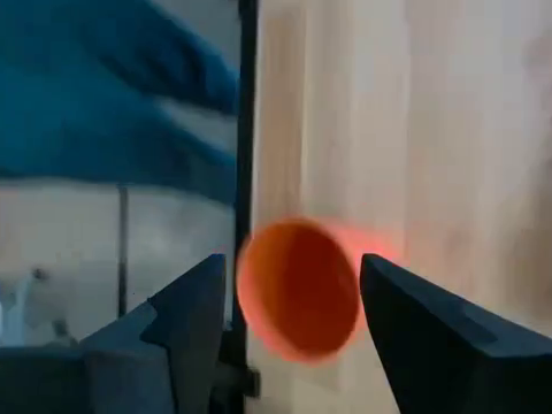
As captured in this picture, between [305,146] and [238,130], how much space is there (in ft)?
0.251

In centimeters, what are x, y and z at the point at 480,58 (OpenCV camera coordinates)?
(12.9, -9.4, 23.9)

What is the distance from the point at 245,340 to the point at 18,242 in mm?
2514

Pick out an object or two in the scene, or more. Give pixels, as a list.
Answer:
- cup [298,288]

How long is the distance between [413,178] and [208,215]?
1.177m

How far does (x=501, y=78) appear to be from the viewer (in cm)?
23.2

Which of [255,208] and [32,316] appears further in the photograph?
[32,316]

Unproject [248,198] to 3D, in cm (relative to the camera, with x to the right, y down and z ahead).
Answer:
(-2.5, -0.8, 34.4)

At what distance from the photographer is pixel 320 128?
11.93 inches

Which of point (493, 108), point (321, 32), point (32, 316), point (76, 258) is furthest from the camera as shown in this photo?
point (32, 316)

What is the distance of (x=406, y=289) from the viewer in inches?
3.23

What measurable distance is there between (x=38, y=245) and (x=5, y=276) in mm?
519

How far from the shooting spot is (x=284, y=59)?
1.064 ft

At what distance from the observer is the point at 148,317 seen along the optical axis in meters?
0.066

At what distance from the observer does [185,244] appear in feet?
4.747

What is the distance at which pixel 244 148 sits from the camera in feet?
1.138

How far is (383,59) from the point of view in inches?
10.80

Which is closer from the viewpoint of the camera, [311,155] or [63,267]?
[311,155]
